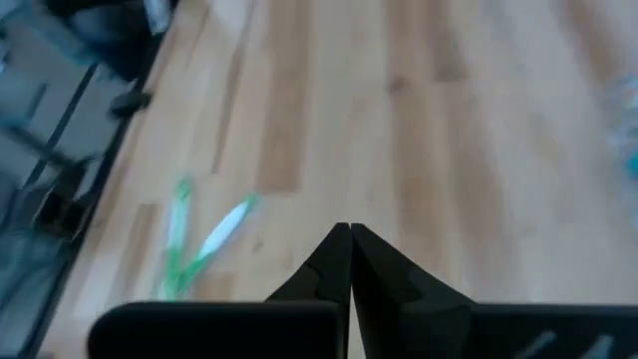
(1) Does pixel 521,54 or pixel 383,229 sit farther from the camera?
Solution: Pixel 521,54.
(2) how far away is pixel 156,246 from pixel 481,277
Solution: 28.7cm.
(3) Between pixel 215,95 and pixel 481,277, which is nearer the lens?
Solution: Pixel 481,277.
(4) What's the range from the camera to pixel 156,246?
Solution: 31.2cm.
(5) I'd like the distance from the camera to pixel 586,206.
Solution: 24.1cm.
